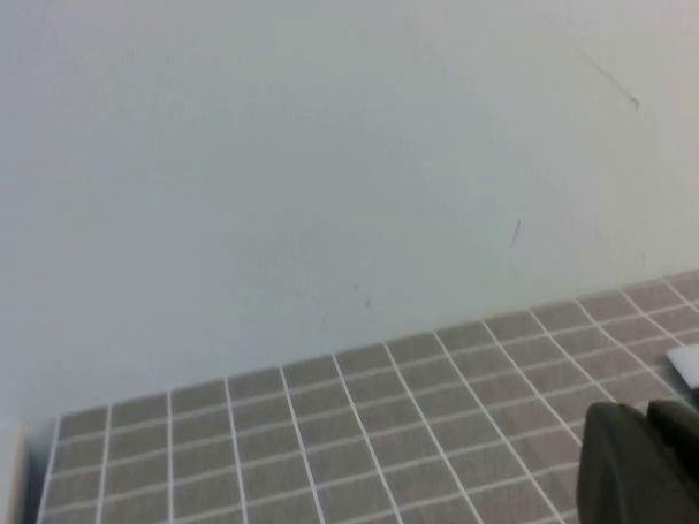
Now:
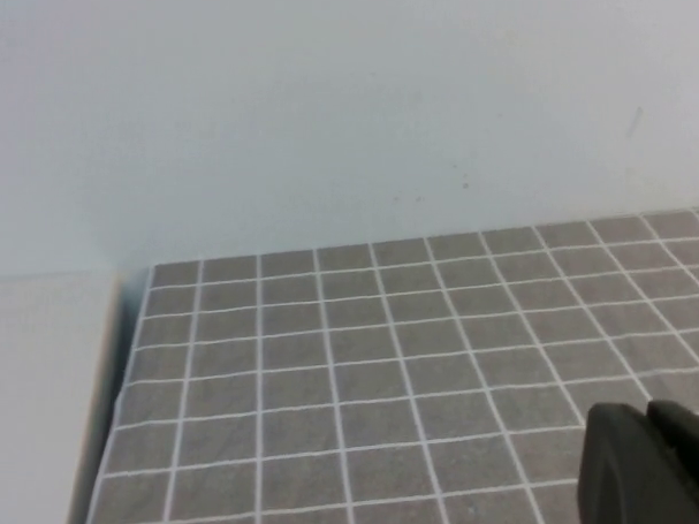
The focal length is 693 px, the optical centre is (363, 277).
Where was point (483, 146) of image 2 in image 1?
[375, 264]
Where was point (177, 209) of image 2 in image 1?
[80, 357]
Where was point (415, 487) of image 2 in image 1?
out of view
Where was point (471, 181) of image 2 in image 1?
[369, 295]
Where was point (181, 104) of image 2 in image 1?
[75, 259]
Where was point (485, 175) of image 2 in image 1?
[381, 289]
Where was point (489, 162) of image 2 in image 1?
[384, 277]
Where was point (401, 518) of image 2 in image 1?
out of view
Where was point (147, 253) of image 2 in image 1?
[53, 405]
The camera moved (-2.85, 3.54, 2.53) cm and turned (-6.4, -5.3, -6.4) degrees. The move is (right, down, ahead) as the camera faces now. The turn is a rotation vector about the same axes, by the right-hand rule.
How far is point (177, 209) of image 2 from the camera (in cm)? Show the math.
Same point in image 1: (80, 357)
Lens distortion: small
Corrected for the turn = (80, 357) rotated by (6.4, 5.3, 6.4) degrees = (151, 251)
Shift in y = 251 - 209 = 42 px
Pixels from centre = 251 - 277 = -26 px
Depth = (focal length * move down - pixels from centre * move ahead) / shift = (693 * 3.54 - (-26) * 2.53) / 42 = (2453.22 - (-65.78)) / 42 = 2519 / 42 = 60.0 cm
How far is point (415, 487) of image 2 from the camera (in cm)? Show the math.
Same point in image 1: out of view, so can't triangulate
Depth: about 38.9 cm
